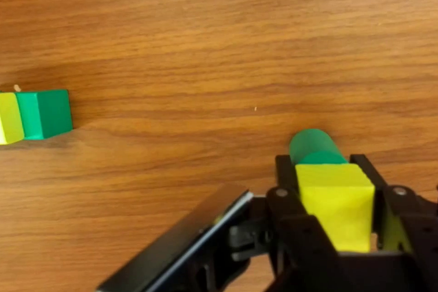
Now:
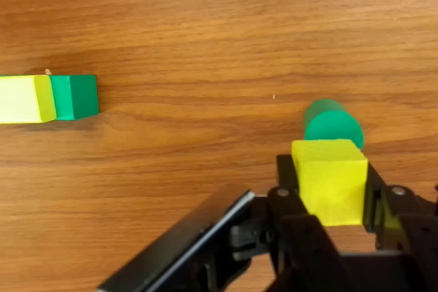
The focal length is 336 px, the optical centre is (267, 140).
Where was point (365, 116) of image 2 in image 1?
[352, 126]
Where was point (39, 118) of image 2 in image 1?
[4, 140]
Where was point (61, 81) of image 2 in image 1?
[27, 99]
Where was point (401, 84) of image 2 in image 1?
[388, 92]
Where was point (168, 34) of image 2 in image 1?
[142, 45]
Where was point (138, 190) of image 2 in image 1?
[117, 209]
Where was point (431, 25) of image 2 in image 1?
[417, 30]
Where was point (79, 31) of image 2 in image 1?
[48, 44]
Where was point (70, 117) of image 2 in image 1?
[39, 136]
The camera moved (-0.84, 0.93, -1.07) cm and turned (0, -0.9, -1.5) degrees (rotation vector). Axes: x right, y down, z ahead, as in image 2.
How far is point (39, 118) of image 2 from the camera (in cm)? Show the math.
Same point in image 1: (4, 140)
Lens distortion: small
Without the rotation = (4, 140) rotated by (0, 0.9, 1.5) degrees = (12, 133)
Disparity in x = 12 - 39 = -27 px
Pixels from centre = 12 - 267 = -255 px
Depth = (focal length · move right - pixels from centre · move ahead) / disparity = (336 · (-0.84) - (-255) · (-1.07)) / (-27) = (-282.24 - 272.85) / (-27) = -555.09 / (-27) = 20.6 cm
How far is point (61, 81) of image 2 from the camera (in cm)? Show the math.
Same point in image 1: (27, 99)
Lens distortion: small
Without the rotation = (27, 99) rotated by (0, 0.9, 1.5) degrees = (36, 93)
Disparity in x = 36 - 61 = -25 px
Pixels from centre = 36 - 267 = -231 px
Depth = (focal length · move right - pixels from centre · move ahead) / disparity = (336 · (-0.84) - (-231) · (-1.07)) / (-25) = (-282.24 - 247.17) / (-25) = -529.41 / (-25) = 21.2 cm
